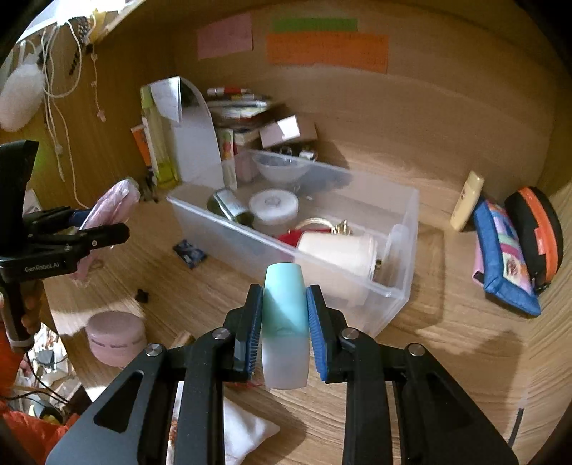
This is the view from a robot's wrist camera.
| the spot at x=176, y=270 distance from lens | 25.2 cm. |
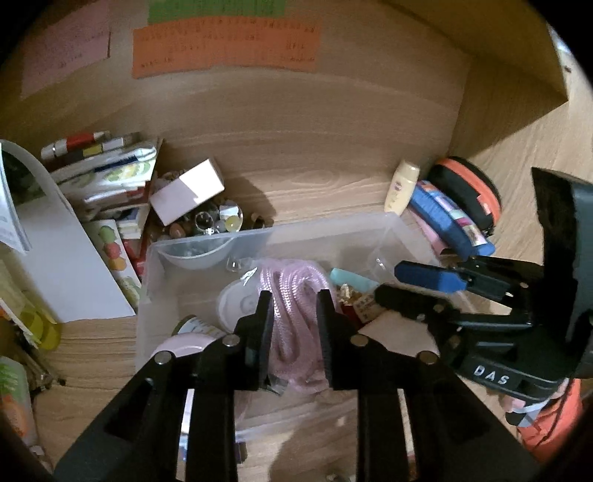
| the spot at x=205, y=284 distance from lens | 22.8 cm. |
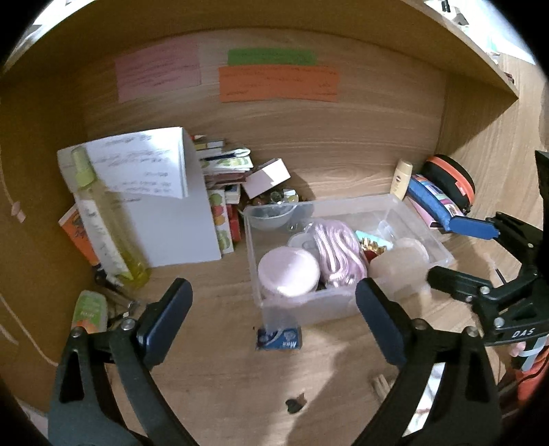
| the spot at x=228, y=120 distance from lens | 31.7 cm. |
